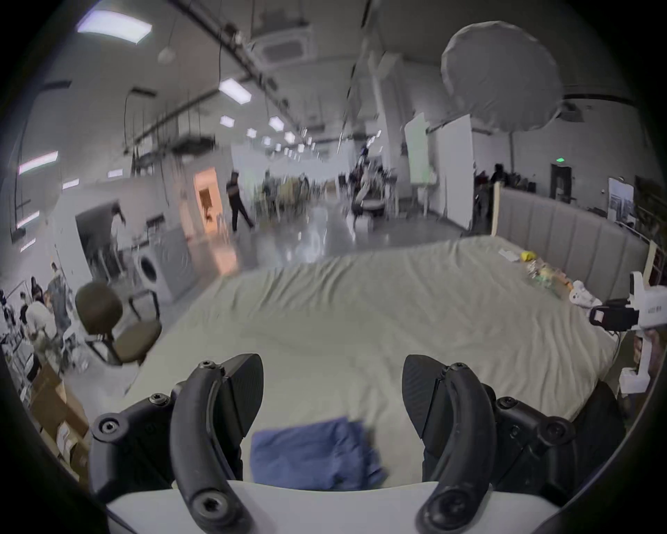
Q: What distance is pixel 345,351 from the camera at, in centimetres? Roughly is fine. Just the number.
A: 53
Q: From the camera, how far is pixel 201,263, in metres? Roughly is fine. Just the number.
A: 3.27
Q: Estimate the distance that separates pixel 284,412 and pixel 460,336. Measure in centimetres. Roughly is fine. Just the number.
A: 52
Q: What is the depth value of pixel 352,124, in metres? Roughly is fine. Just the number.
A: 6.12
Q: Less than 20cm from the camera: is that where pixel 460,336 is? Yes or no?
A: no
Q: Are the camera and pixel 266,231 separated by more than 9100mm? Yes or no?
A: no
